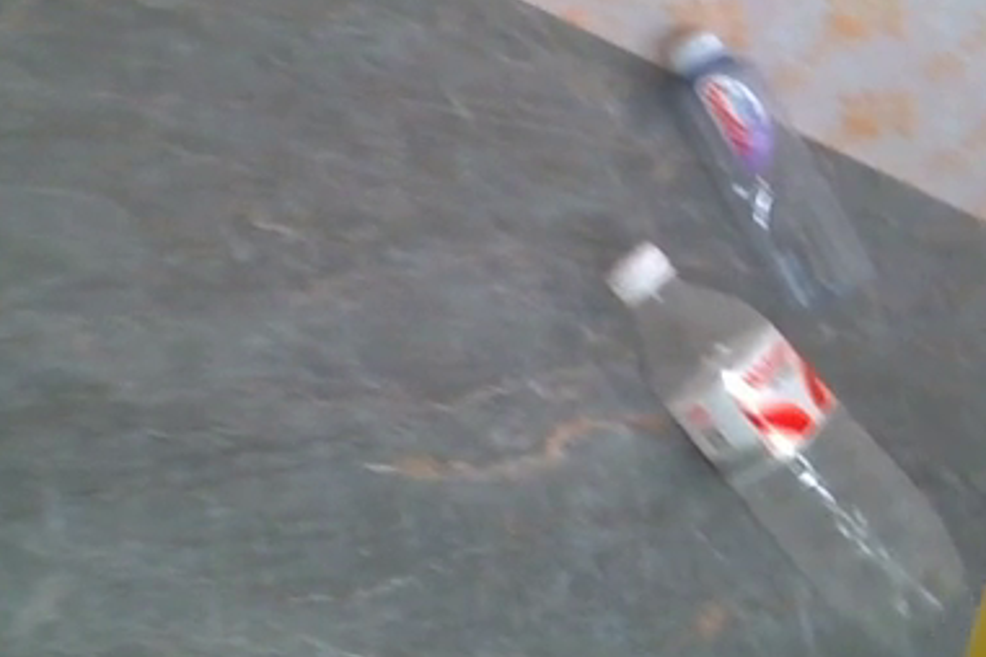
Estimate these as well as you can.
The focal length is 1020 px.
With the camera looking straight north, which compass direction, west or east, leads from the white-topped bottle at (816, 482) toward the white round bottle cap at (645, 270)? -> west
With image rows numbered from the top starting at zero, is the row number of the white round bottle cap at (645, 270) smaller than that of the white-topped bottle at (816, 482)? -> yes
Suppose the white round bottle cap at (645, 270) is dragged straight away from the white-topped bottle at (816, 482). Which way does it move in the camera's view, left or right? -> left
